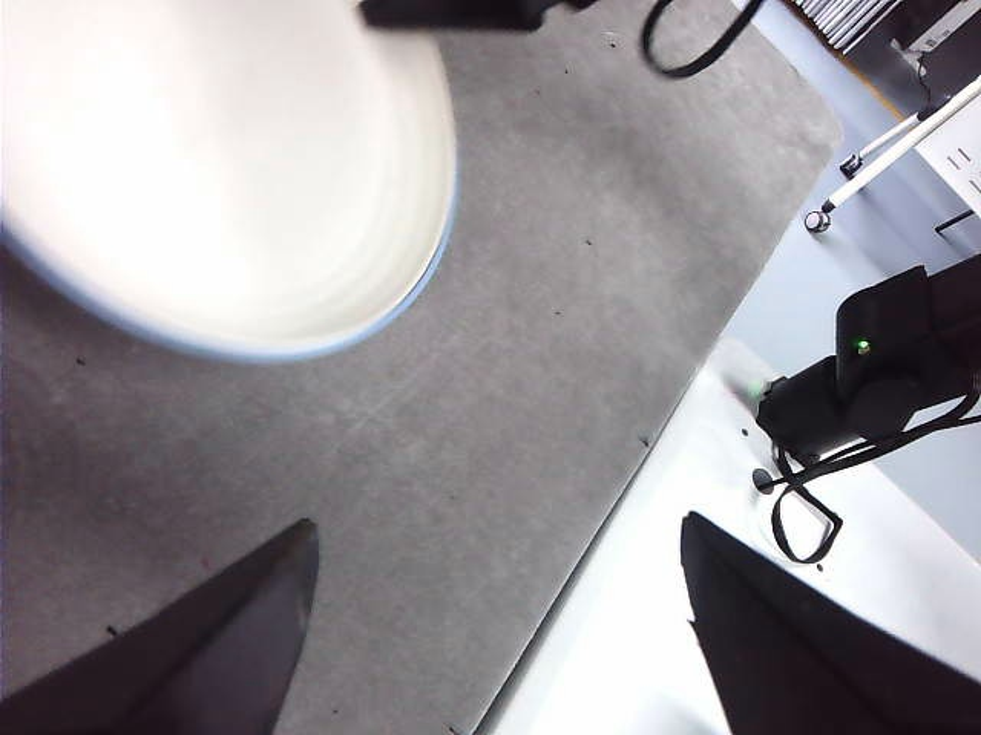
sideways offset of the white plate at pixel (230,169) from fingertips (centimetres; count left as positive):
10
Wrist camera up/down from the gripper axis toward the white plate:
up
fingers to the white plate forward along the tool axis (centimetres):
17
